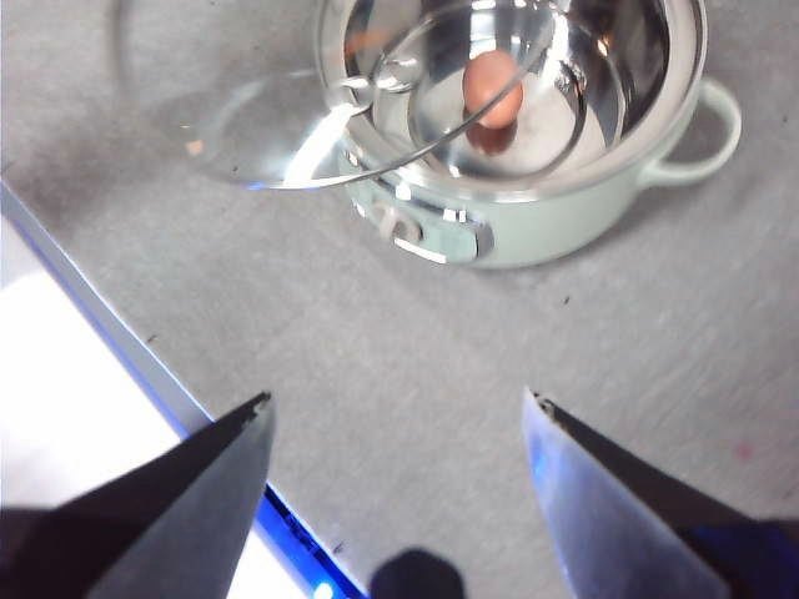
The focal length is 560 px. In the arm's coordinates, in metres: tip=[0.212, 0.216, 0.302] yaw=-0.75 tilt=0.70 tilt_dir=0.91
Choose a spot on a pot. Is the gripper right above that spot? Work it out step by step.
Pot: pixel (549, 214)
Spot straight below the gripper: (433, 463)
Offset right in the picture ≈ 0.073 m
Offset up in the picture ≈ 0.139 m
Picture right, in the arm's axes = (cos(yaw), sin(yaw)) = (cos(-0.75), sin(-0.75)) = (0.732, -0.682)
Picture up, in the arm's axes = (-sin(yaw), cos(yaw)) = (0.682, 0.732)
Move = offset right · picture right + offset up · picture up = 0.073 · (0.732, -0.682) + 0.139 · (0.682, 0.732) = (0.148, 0.052) m
Target = tip + move = (0.212, 0.216) + (0.148, 0.052) = (0.360, 0.268) m
Length of the move = √(0.148² + 0.052²) = 0.157 m
Lined up (within 0.02 m)? 0.157 ≥ 0.02, so no
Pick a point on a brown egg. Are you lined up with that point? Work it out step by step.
Brown egg: pixel (492, 90)
Spot straight below the gripper: (433, 463)
Offset right in the picture ≈ 0.044 m
Offset up in the picture ≈ 0.249 m
Picture right, in the arm's axes = (cos(yaw), sin(yaw)) = (cos(-0.75), sin(-0.75)) = (0.732, -0.682)
Picture up, in the arm's axes = (-sin(yaw), cos(yaw)) = (0.682, 0.732)
Move = offset right · picture right + offset up · picture up = 0.044 · (0.732, -0.682) + 0.249 · (0.682, 0.732) = (0.202, 0.152) m
Target = tip + move = (0.212, 0.216) + (0.202, 0.152) = (0.414, 0.368) m
Length of the move = √(0.202² + 0.152²) = 0.253 m
Lined up (within 0.02 m)? 0.253 ≥ 0.02, so no
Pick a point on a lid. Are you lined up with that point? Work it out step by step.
Lid: pixel (250, 124)
Spot straight below the gripper: (433, 463)
Offset right in the picture ≈ -0.162 m
Offset up in the picture ≈ 0.288 m
Picture right, in the arm's axes = (cos(yaw), sin(yaw)) = (cos(-0.75), sin(-0.75)) = (0.732, -0.682)
Picture up, in the arm's axes = (-sin(yaw), cos(yaw)) = (0.682, 0.732)
Move = offset right · picture right + offset up · picture up = -0.162 · (0.732, -0.682) + 0.288 · (0.682, 0.732) = (0.078, 0.321) m
Target = tip + move = (0.212, 0.216) + (0.078, 0.321) = (0.290, 0.537) m
Length of the move = √(0.078² + 0.321²) = 0.330 m
Lined up (within 0.02 m)? 0.330 ≥ 0.02, so no
